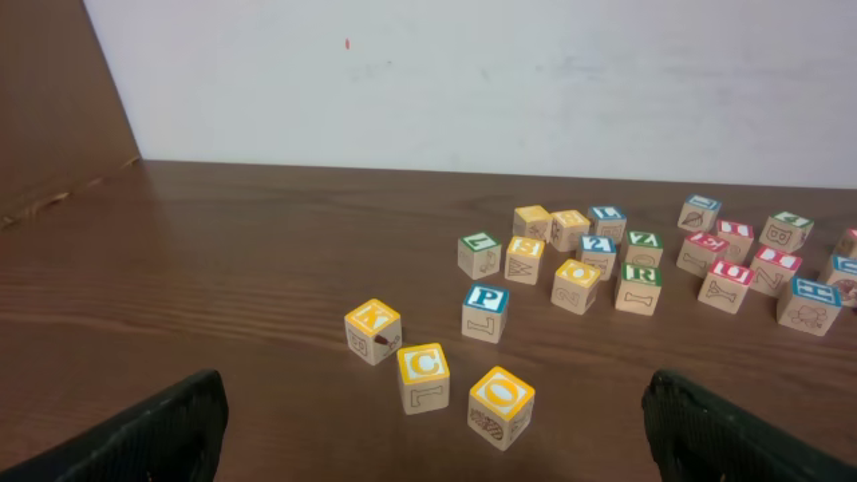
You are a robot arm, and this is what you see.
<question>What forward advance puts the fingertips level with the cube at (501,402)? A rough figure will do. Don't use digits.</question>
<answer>one hundred fifteen millimetres</answer>
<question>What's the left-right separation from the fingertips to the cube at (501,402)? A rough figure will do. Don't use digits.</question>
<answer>right forty-one millimetres</answer>
